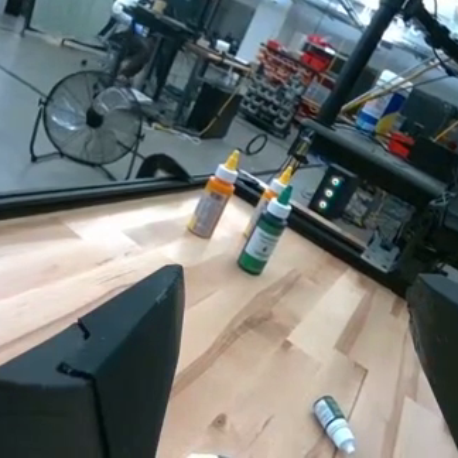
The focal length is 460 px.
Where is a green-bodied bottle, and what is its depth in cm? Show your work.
Pixel: (263, 239)
Endpoints: (246, 271), (292, 187)
Apparent span = sqrt((292 - 246)**2 + (271 - 187)**2) = 96 px
Real span ~ 12.4 cm
Distance from the camera = focal length * real span / apparent span = 460 * 12.4 / 96 = 59.4 cm
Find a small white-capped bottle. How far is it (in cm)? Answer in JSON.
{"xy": [327, 409], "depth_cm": 37.8}
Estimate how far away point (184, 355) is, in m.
0.38
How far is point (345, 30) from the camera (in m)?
4.36
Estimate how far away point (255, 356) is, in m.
0.43
